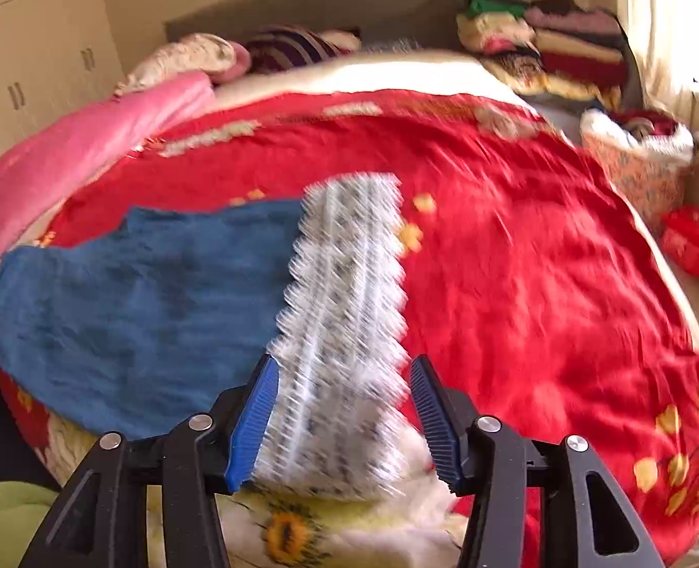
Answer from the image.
### Quick one: depth of the point at x=469, y=234 (centimetres)? Reply in plain English.
From where the picture was taken, the point at x=469, y=234 is about 22.1cm away.

### I'd like the distance from the camera to the point at x=115, y=285. (in centimetres) Reply in plain English.
The camera is separated from the point at x=115, y=285 by 22.3cm.

### Looking at this photo, what's the depth of the point at x=225, y=298 (centimetres)? Reply in plain English.
The camera is separated from the point at x=225, y=298 by 19.9cm.

### Work out how far the point at x=427, y=52 is from the camera's viewpoint. (in centimetres) Reply in plain English.
From where the picture was taken, the point at x=427, y=52 is about 131.6cm away.

### How far is the point at x=228, y=32 from where the picture was taken (centimetres)? Reply in plain English.
The point at x=228, y=32 lies at roughly 155.0cm from the camera.

### Compute the norm of the vector from the point at x=225, y=298 to the point at x=310, y=363. (in centimetres) Reply in plain English.
The direct distance between the point at x=225, y=298 and the point at x=310, y=363 works out to 8.1cm.

